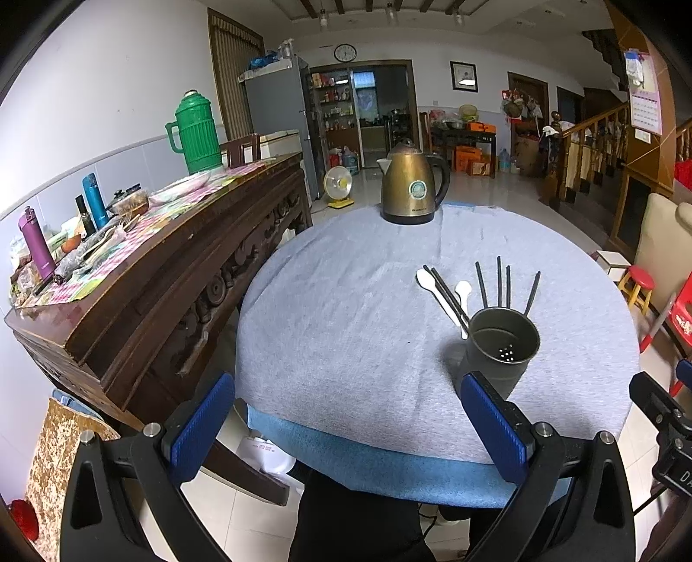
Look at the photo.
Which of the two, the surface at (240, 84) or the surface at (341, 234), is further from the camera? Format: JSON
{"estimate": "surface at (240, 84)"}
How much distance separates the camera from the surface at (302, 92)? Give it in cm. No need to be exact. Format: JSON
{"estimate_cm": 218}
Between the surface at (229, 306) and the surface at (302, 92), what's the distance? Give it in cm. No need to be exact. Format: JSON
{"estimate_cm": 278}
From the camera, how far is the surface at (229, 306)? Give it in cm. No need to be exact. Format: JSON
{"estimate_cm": 49}
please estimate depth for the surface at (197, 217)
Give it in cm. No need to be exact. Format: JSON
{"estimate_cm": 37}
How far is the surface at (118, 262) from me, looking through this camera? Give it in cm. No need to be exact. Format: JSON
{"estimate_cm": 26}
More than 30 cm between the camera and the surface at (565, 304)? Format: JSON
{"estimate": true}
